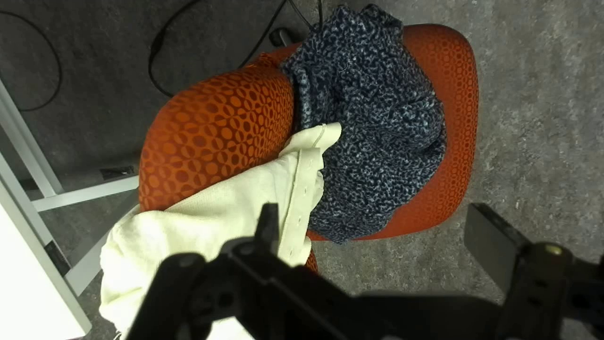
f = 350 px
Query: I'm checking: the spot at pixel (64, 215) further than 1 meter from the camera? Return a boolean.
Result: True
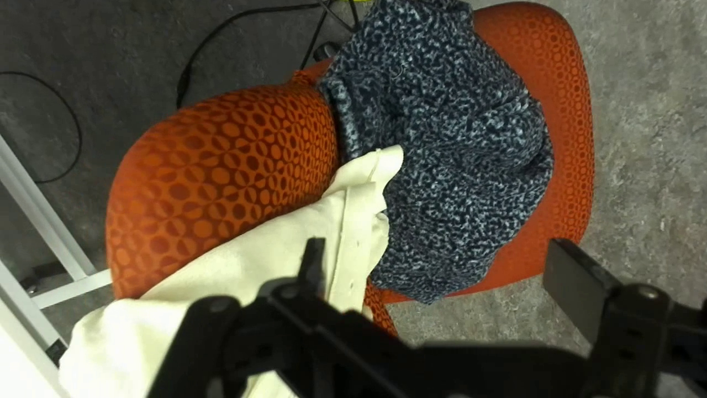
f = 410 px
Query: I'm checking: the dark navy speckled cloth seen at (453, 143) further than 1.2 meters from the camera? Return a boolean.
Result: False
